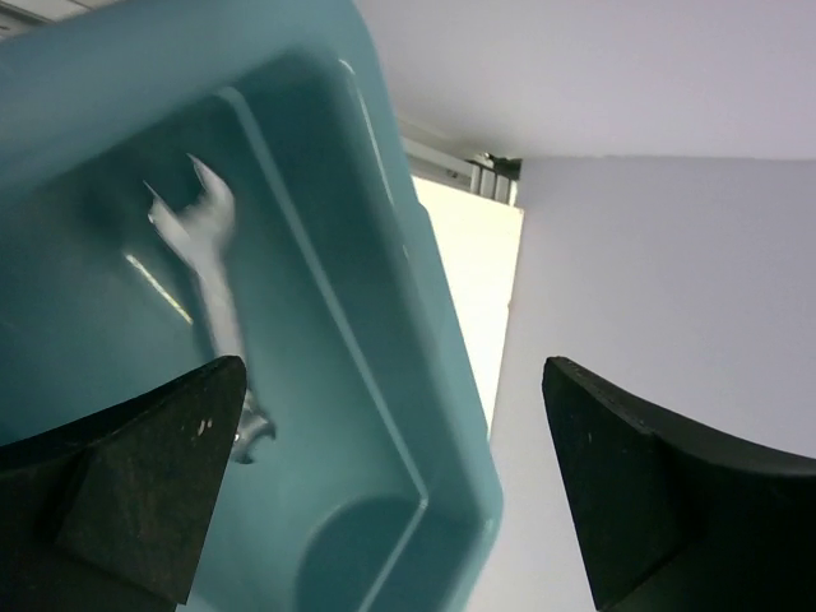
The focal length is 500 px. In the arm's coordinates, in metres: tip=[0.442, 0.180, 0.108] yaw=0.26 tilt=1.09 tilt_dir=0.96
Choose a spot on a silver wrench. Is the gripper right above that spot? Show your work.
Silver wrench: pixel (213, 273)
Going straight down, the gripper lands at: (201, 317)
Gap right in the picture ≈ 0.004 m
Gap up in the picture ≈ 0.019 m
Picture right, in the arm's axes = (cos(yaw), sin(yaw)) = (cos(0.26), sin(0.26)) = (0.966, 0.257)
Picture up, in the arm's axes = (-sin(yaw), cos(yaw)) = (-0.257, 0.966)
Move = gap right × picture right + gap up × picture up = 0.004 × (0.966, 0.257) + 0.019 × (-0.257, 0.966) = (-0.001, 0.019) m
Goal = tip + move = (0.442, 0.180) + (-0.001, 0.019) = (0.441, 0.199) m
Distance to move = √((-0.001)² + 0.019²) = 0.019 m
Lined up (within 0.02 m)? 0.019 < 0.02, so yes
